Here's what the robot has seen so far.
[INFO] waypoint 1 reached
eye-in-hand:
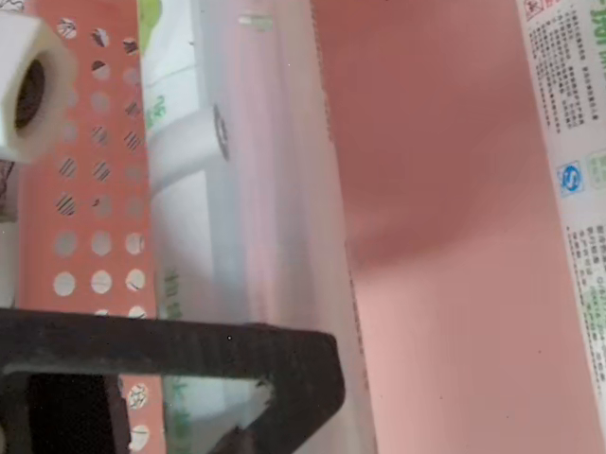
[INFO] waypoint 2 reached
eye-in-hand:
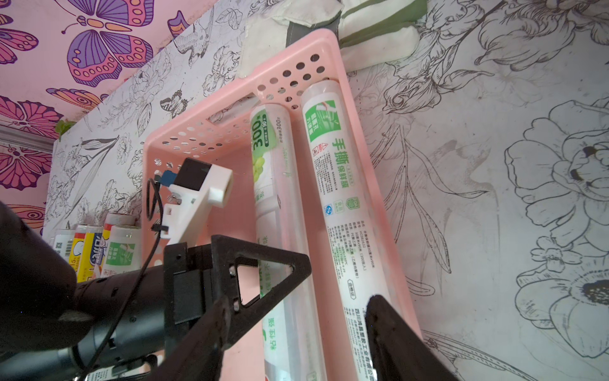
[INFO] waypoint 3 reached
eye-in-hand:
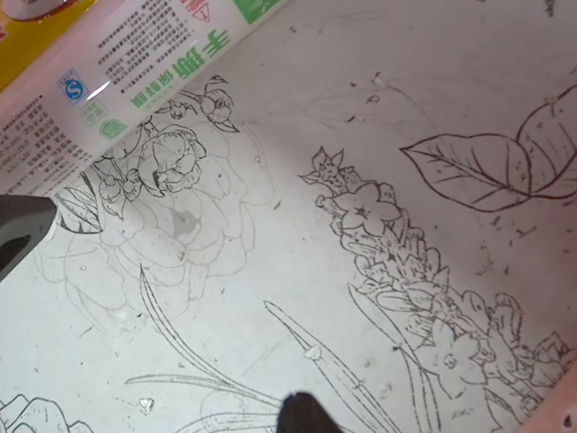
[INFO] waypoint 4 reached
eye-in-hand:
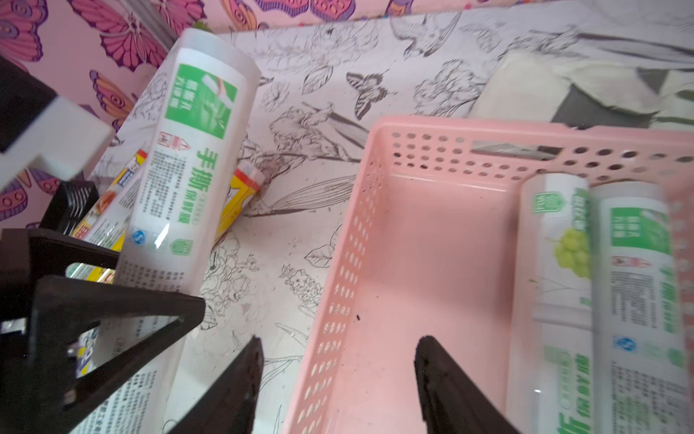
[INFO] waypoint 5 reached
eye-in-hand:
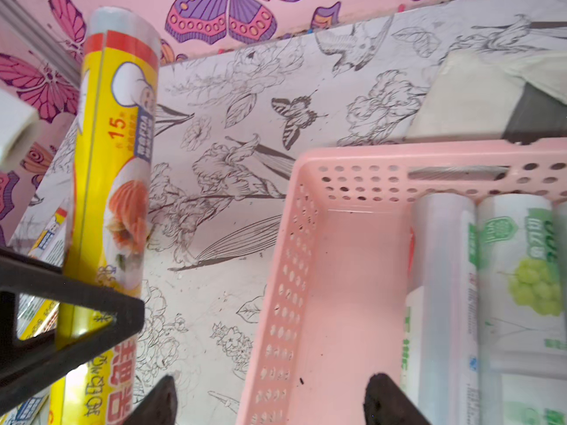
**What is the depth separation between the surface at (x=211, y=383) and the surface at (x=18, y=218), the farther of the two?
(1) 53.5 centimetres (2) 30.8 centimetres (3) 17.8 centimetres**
(2) 30.8 centimetres

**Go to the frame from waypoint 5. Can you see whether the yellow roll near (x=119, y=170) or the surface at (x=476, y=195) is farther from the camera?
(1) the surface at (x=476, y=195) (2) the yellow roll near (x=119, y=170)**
(1) the surface at (x=476, y=195)

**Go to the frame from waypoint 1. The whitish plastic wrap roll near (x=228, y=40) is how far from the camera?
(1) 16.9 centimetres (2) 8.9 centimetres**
(1) 16.9 centimetres

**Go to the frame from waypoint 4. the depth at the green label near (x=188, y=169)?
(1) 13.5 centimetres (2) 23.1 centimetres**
(1) 13.5 centimetres

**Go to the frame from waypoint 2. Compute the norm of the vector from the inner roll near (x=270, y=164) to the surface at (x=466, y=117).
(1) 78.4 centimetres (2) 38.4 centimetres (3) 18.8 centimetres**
(3) 18.8 centimetres

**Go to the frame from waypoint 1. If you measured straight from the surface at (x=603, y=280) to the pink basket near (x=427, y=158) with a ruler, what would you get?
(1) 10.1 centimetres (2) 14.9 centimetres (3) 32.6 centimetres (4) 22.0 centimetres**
(1) 10.1 centimetres

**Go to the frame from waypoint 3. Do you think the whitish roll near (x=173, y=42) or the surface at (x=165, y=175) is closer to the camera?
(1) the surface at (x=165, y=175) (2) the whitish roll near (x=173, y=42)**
(2) the whitish roll near (x=173, y=42)

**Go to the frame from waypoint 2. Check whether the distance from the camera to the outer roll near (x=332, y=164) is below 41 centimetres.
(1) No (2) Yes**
(2) Yes

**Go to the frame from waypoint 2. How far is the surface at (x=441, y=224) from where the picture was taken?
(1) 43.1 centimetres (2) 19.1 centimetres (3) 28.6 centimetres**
(2) 19.1 centimetres

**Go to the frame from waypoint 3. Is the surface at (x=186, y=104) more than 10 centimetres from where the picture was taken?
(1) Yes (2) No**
(1) Yes

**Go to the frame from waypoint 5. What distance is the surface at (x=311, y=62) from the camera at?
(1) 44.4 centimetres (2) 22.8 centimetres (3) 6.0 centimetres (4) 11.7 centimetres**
(1) 44.4 centimetres

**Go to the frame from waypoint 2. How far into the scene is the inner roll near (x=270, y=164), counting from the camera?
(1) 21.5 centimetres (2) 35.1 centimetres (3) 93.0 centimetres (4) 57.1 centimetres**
(1) 21.5 centimetres

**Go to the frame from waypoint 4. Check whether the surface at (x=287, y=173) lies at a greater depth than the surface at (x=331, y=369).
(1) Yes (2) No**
(1) Yes

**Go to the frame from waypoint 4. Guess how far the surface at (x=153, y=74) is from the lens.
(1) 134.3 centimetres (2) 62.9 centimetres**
(2) 62.9 centimetres

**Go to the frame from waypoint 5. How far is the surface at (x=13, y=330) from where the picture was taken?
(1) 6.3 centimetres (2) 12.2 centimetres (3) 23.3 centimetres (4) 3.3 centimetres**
(2) 12.2 centimetres

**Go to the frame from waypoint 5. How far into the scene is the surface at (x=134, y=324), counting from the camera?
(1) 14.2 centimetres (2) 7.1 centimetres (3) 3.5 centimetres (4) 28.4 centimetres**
(1) 14.2 centimetres

